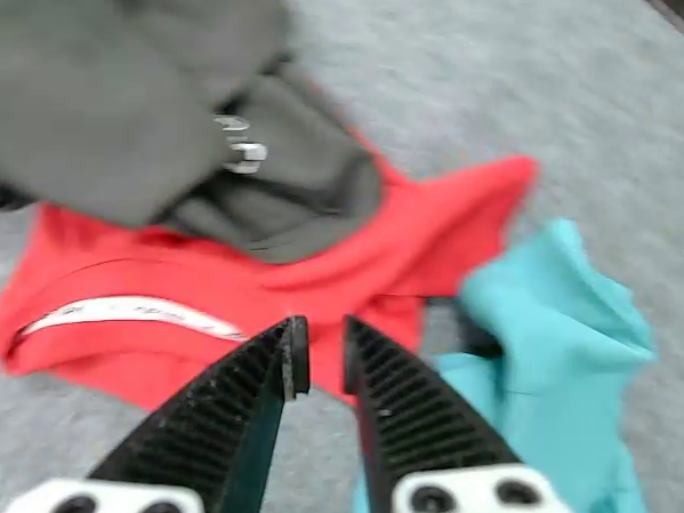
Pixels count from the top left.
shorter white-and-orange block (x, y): shorter white-and-orange block not visible
lens-to-red shirt at (320,265) distance: 25.4 centimetres
